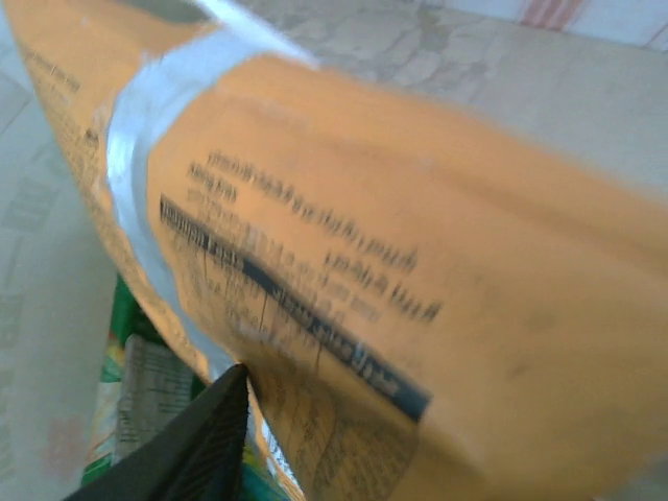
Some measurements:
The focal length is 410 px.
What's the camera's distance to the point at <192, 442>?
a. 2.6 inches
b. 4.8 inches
a
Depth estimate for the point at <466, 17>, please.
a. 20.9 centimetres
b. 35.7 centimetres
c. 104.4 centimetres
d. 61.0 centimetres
b
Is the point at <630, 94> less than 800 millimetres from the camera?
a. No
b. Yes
b
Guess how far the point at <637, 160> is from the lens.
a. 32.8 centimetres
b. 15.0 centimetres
a
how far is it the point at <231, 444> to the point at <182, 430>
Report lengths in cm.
1.8 centimetres
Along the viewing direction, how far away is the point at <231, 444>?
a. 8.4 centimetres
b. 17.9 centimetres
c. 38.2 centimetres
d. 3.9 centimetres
a
